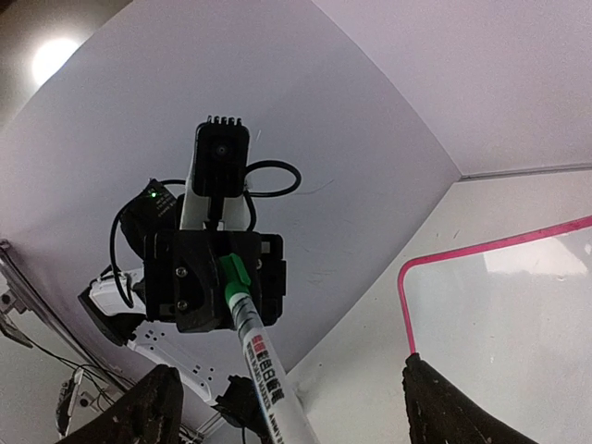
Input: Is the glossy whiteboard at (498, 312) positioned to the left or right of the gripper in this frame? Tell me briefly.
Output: I'd say right.
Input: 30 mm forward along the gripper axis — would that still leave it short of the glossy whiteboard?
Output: yes
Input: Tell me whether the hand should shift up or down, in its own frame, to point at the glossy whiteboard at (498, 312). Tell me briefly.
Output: It's down in the gripper's frame.
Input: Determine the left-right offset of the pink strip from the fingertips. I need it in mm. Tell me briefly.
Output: It's 123 mm to the right.
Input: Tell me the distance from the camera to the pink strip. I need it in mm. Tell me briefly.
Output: About 203 mm from the camera.
